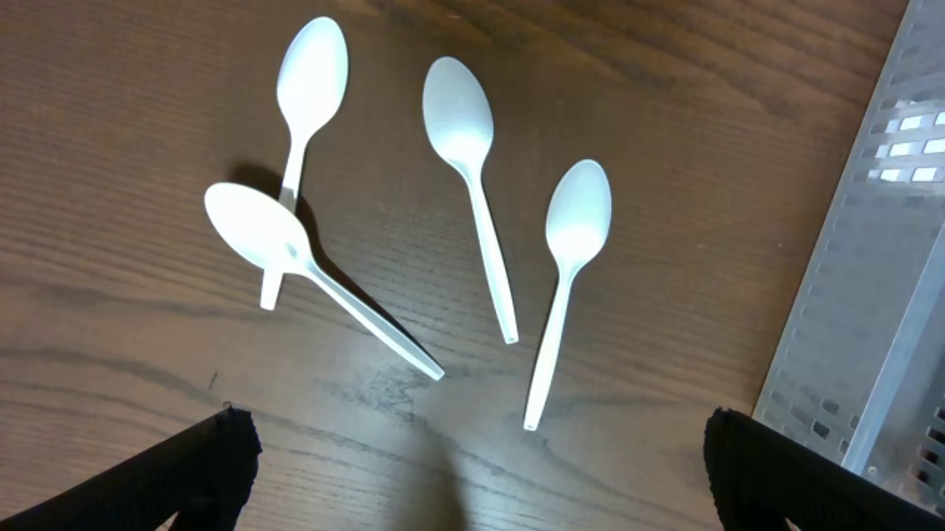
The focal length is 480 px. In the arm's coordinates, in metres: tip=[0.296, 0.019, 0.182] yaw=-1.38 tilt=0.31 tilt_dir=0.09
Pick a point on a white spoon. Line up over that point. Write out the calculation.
White spoon: pixel (458, 115)
Spot straight below the gripper: (463, 274)
Gap right in the picture ≈ -0.004 m
Gap up in the picture ≈ 0.090 m
Picture right, in the arm's axes = (cos(yaw), sin(yaw)) = (cos(-1.38), sin(-1.38)) = (0.190, -0.982)
Picture up, in the arm's axes = (-sin(yaw), cos(yaw)) = (0.982, 0.190)
Move = gap right × picture right + gap up × picture up = -0.004 × (0.190, -0.982) + 0.090 × (0.982, 0.190) = (0.088, 0.021) m
Goal = tip + move = (0.296, 0.019) + (0.088, 0.021) = (0.384, 0.040) m
Distance to move = √(0.088² + 0.021²) = 0.090 m
Already lined up (within 0.02 m)? 0.090 ≥ 0.02, so no
